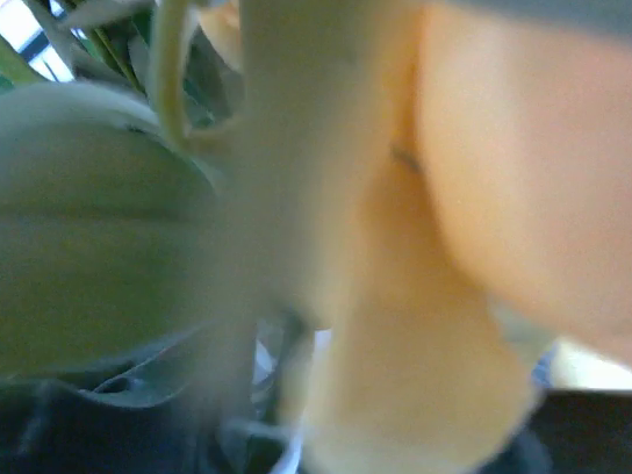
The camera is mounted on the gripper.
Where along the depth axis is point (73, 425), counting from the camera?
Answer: ~4.1 cm.
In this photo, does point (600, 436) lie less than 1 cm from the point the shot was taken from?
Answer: No.
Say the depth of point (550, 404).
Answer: ~3.4 cm.
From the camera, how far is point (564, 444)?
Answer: ~3.2 cm.
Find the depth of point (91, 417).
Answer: ~4.1 cm.
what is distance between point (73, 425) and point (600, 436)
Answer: ~4.3 cm.
